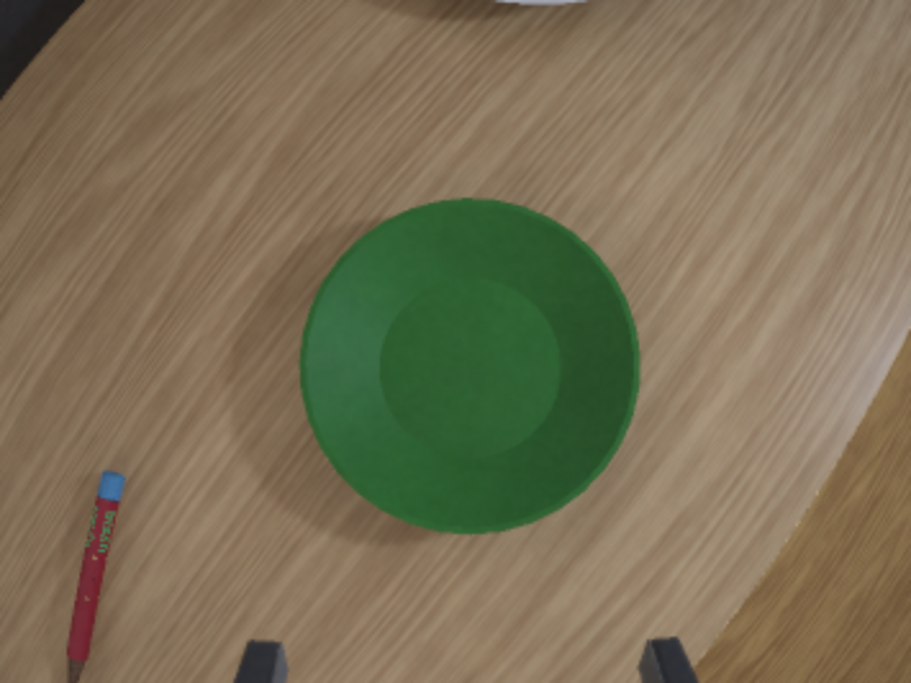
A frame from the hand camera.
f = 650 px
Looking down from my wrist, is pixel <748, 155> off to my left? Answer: No
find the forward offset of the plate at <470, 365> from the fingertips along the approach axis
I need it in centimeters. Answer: 17.7
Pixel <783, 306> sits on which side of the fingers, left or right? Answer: right
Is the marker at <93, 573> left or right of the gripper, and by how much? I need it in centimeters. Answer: 17.7 to the left
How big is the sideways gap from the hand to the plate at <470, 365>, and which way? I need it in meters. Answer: 0.012 to the right
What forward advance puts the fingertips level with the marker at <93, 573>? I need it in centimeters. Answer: 12.9
